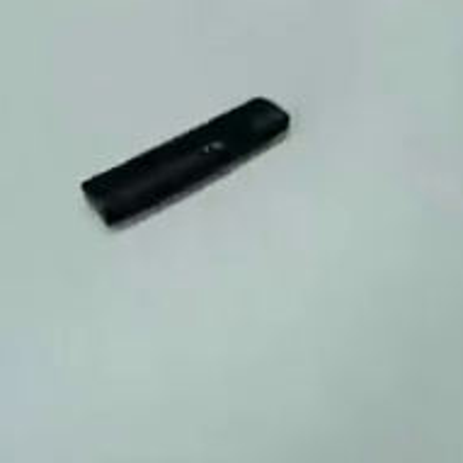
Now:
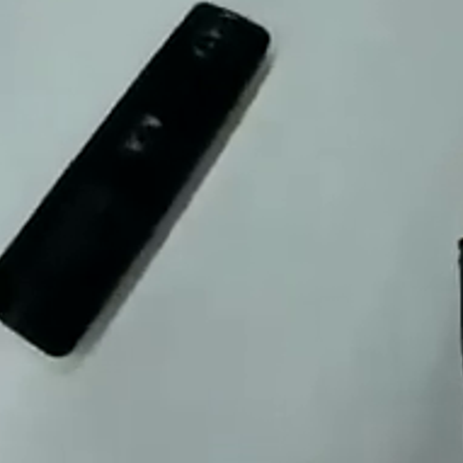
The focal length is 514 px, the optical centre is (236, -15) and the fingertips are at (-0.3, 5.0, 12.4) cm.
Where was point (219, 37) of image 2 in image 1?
[266, 117]
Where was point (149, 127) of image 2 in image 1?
[213, 147]
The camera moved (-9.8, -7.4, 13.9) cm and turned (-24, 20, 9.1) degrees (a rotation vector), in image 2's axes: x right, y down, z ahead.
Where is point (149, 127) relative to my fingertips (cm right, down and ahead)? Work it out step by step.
Same point in image 1: (213, 147)
Lens distortion: small
Corrected for the turn = (213, 147) rotated by (24, -20, -9.1) degrees = (36, -55)
Disparity in y = -55 - 127 = -182 px
Pixels from centre = -55 - (-15) = -40 px
Depth = (focal length * move down - pixels from centre * move ahead) / disparity = (514 * (-7.4) - (-40) * 13.9) / (-182) = (-3803.6 - (-556)) / (-182) = -3247.6 / (-182) = 17.8 cm
Right of the camera ≈ -3.1 cm
Down from the camera ≈ 5.1 cm
From the fingertips = (right, down, depth) - fingertips = (-3.1, 5.1, 17.8) - (-0.3, 5.0, 12.4) = (-2.8, 0.1, 5.4) cm
Between the fingers? no
